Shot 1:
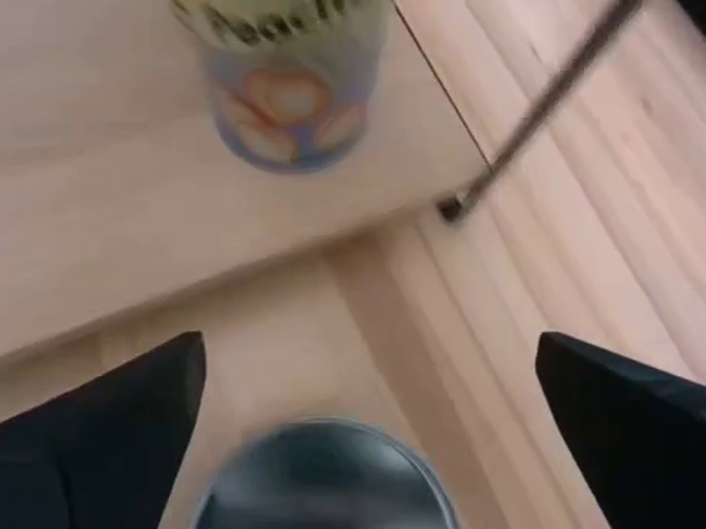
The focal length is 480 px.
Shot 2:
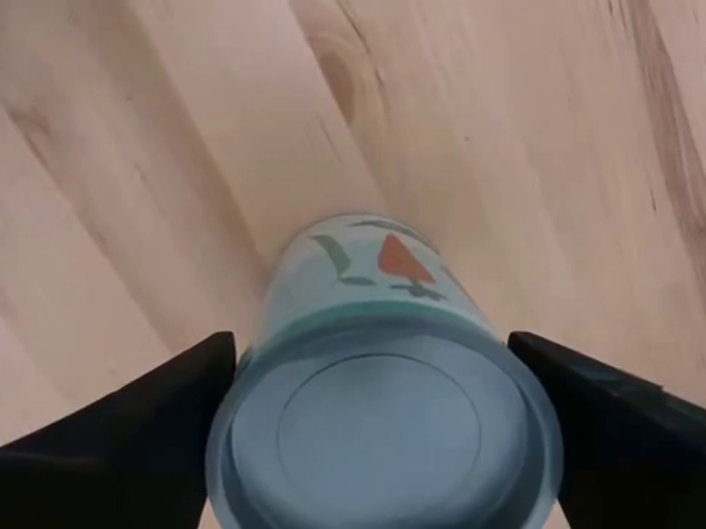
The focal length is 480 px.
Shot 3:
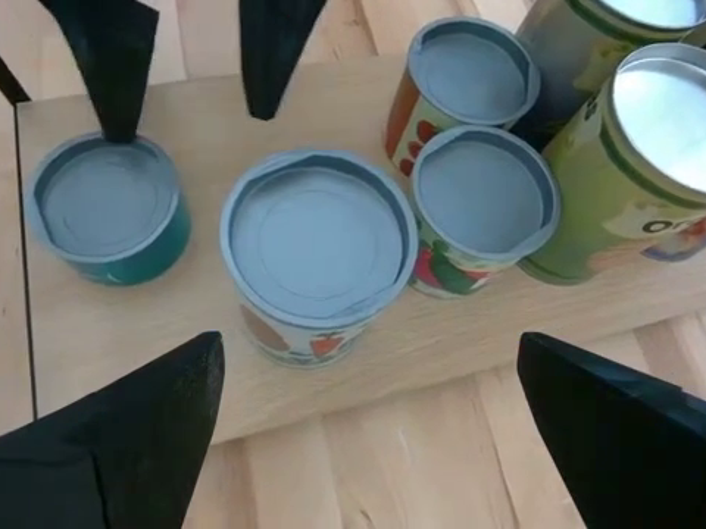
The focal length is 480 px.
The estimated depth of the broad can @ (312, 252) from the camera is 16 cm.
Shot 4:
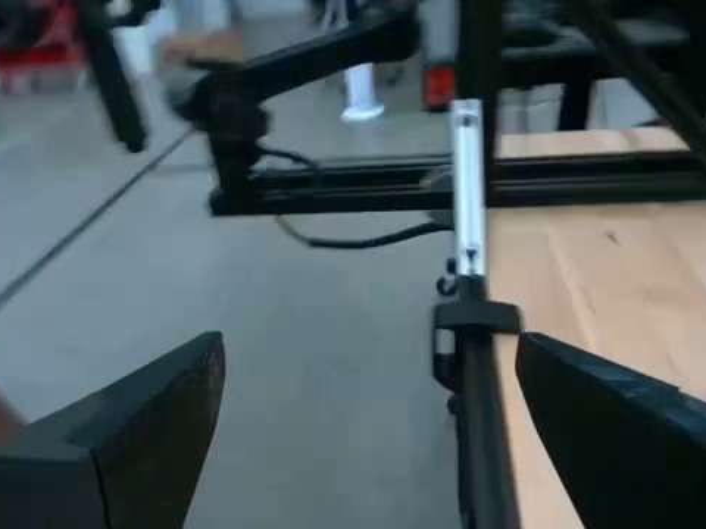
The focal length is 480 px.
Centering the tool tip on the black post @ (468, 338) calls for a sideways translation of 8 cm to the right.
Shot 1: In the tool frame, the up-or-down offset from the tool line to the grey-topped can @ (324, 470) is 8 cm down.
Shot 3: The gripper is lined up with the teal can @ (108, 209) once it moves 11 cm to the left and 1 cm up.
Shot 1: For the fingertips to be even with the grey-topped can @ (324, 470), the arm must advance 5 cm.
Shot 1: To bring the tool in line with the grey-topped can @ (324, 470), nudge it left.
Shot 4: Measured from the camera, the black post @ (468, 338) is 32 cm away.
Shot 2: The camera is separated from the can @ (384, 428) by 9 cm.
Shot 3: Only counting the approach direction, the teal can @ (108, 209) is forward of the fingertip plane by 10 cm.
